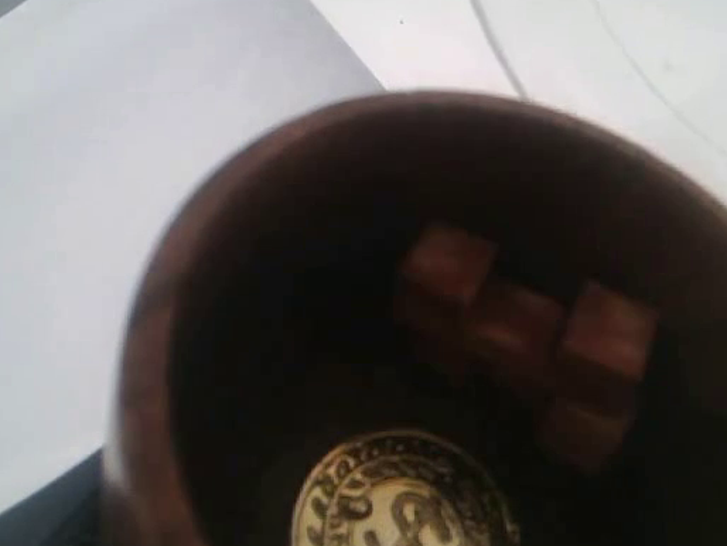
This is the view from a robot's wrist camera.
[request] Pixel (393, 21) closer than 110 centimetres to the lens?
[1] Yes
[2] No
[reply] 1
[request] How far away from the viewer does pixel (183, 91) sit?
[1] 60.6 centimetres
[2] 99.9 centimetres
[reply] 1
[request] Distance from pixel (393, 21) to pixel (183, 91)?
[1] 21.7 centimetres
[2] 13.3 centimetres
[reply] 1
